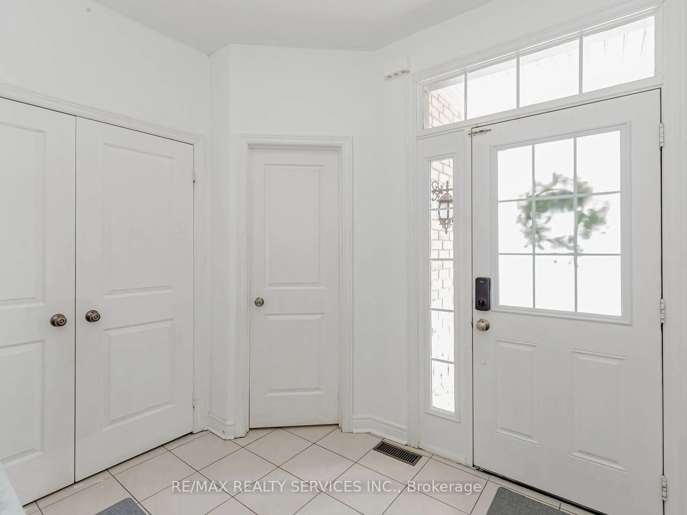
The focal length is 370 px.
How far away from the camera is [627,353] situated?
68.8 inches

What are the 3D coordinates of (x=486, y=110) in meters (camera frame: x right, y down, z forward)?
(0.80, -0.82, 2.11)

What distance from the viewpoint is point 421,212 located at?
2.32 metres

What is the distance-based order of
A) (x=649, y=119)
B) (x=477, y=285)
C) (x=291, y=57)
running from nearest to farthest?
(x=649, y=119) < (x=477, y=285) < (x=291, y=57)

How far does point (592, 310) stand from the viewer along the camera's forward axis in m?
1.83

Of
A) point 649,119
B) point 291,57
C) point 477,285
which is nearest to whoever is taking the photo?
point 649,119

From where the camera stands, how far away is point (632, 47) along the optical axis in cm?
176

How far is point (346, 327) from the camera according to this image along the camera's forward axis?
2.55 metres

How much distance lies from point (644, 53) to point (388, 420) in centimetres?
238

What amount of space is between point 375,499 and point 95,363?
5.49 ft

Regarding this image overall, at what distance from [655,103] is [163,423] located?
3124 mm

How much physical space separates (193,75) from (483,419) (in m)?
2.84

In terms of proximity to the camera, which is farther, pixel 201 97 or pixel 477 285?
pixel 201 97

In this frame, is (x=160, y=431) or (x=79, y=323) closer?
(x=79, y=323)

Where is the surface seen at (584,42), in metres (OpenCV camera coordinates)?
(1.17, -1.05, 1.86)

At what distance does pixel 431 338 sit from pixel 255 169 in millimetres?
1617

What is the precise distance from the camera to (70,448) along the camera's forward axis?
1.89 meters

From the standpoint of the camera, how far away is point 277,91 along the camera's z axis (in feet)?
8.13

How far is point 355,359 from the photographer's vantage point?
256 centimetres

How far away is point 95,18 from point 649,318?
10.4 feet

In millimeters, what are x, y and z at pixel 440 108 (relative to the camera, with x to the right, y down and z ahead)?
(591, -920, 2312)

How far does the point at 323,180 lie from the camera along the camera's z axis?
2.58 m

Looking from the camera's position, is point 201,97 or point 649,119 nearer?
point 649,119
